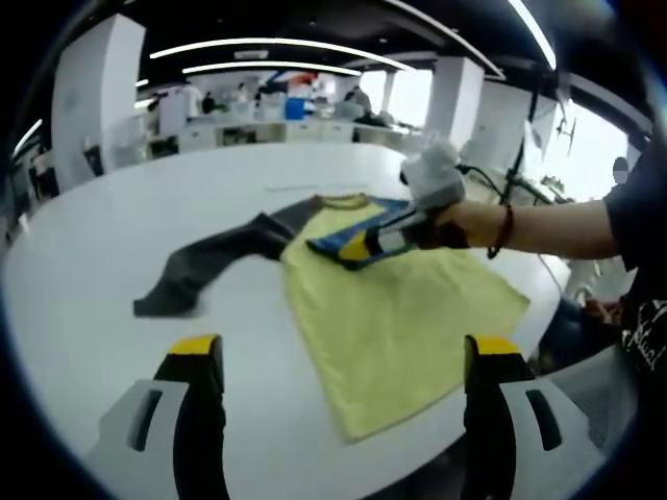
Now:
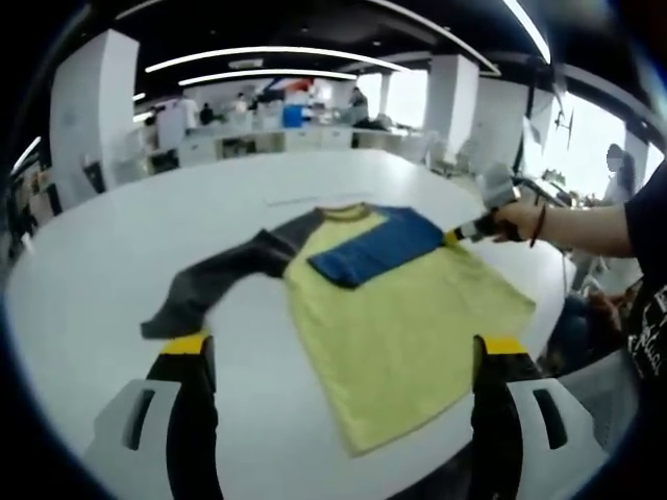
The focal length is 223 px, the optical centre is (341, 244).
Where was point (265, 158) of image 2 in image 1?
[265, 147]
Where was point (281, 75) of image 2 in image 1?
[286, 68]
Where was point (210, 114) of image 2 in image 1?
[211, 103]
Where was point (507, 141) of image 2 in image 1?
[507, 144]
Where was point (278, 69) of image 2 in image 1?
[283, 61]
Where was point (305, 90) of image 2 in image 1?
[309, 83]
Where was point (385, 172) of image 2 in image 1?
[385, 166]
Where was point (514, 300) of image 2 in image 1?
[509, 296]
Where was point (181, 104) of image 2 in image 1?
[184, 92]
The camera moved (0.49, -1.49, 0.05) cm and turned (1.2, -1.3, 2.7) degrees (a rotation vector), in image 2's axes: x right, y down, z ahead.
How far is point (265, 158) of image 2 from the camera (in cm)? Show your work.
Match in image 1: (265, 147)
Lens distortion: too large to triangulate
Depth ≈ 89.7 cm
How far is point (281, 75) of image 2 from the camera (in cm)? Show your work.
Match in image 1: (286, 68)
Lens distortion: too large to triangulate
Depth ≈ 487.6 cm
